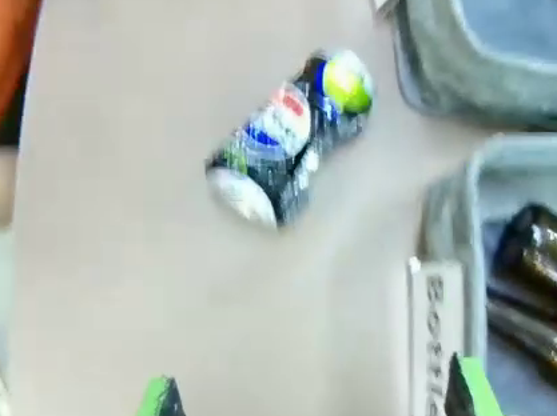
Operator: How far does the camera sit from the spot at pixel (x=213, y=250)? Measure in inches.
Robot: 13.5
Operator: What depth would a depth sensor at the camera report for the spot at pixel (x=306, y=312)? Measure in inches.
Robot: 13.1
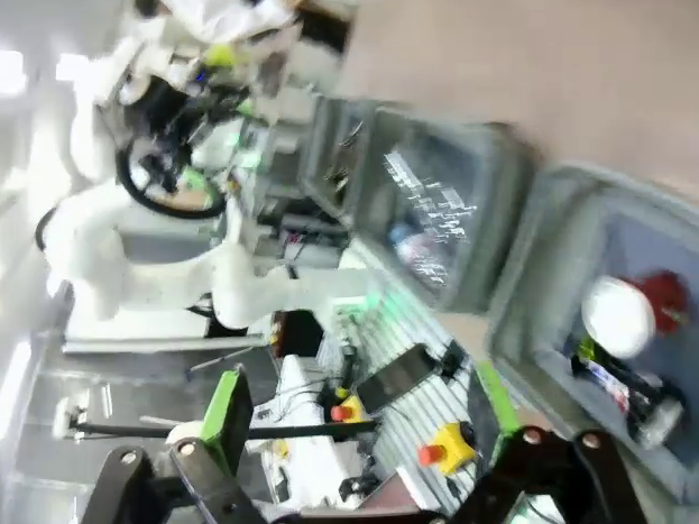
Operator: How far does the camera sit from the spot at pixel (x=439, y=401)? Measure in inches.
Robot: 30.6
Operator: What depth would a depth sensor at the camera report for the spot at pixel (x=479, y=288)? Measure in inches.
Robot: 18.1
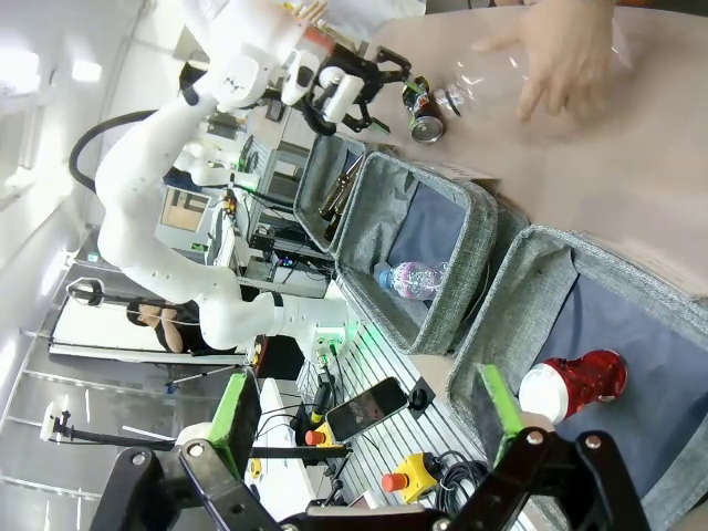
Operator: How far does the camera sit from the spot at pixel (x=685, y=194)? Measure in inches.
Robot: 11.2
Operator: What depth would a depth sensor at the camera report for the spot at pixel (x=323, y=61)? Measure in inches.
Robot: 20.8
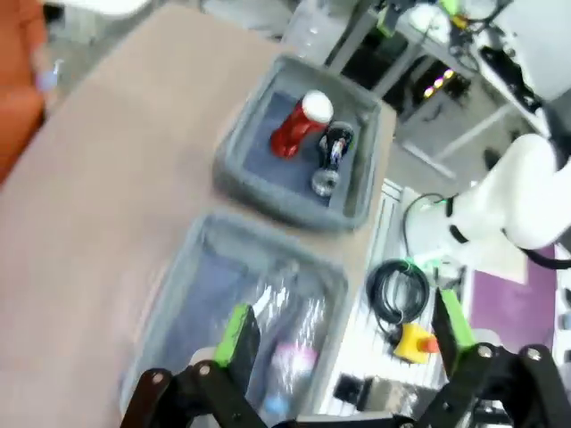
Operator: How far does the camera sit from the spot at pixel (x=322, y=367)? Measure in inches.
Robot: 15.1
Operator: What depth would a depth sensor at the camera report for the spot at pixel (x=454, y=146)? Measure in inches.
Robot: 68.6
